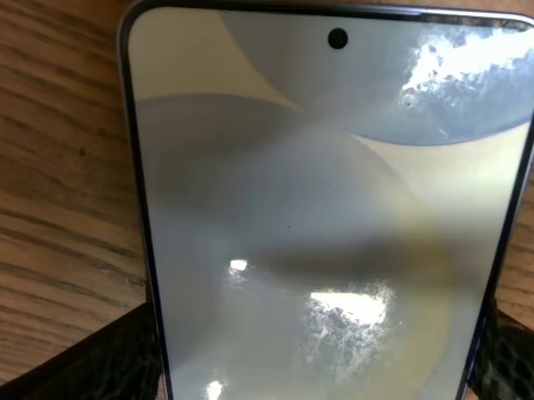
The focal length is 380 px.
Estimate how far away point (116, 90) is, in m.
0.076
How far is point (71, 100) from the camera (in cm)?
7.6
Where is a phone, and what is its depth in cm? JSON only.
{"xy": [335, 122], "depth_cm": 6.8}
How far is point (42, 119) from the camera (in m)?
0.077
